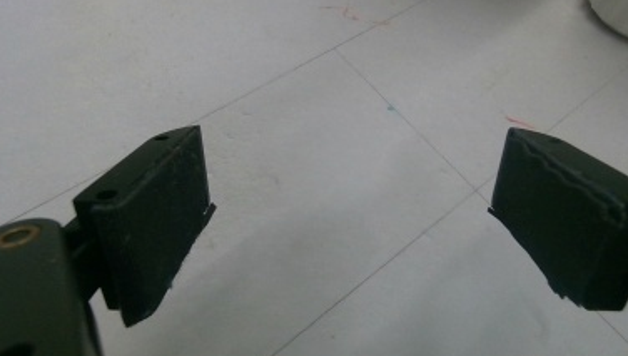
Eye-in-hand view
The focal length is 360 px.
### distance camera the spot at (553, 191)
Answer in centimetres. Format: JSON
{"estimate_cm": 7.6}

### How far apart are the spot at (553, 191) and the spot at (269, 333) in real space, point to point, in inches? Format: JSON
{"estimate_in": 3.6}

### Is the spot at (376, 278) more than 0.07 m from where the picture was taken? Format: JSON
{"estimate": true}

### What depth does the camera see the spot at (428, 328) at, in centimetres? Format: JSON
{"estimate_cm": 11.8}

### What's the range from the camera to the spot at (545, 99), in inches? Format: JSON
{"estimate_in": 6.4}

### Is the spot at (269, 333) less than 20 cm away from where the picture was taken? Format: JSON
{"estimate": true}

